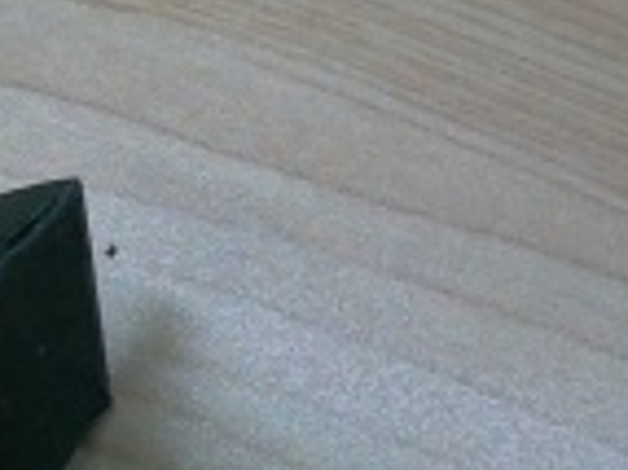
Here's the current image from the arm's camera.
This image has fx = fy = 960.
How far away does pixel (186,441) sit from the point where this was shot?
The distance between the lens and pixel (186,441) is 9.9 centimeters.
If I'm looking through this camera, how far away is pixel (296,419)?
As far as I can tell, pixel (296,419) is 9.8 centimeters from the camera.
depth of pixel (68,445)
Pixel (68,445) has a depth from the camera of 8.8 centimeters.
Please determine how far apart pixel (603,463) and pixel (296,419) are.
From pixel (603,463) to pixel (296,419) it is 3.0 centimeters.
Find the distance between pixel (586,6) and the camera.
Looking through the camera, pixel (586,6) is about 11.1 centimeters away.
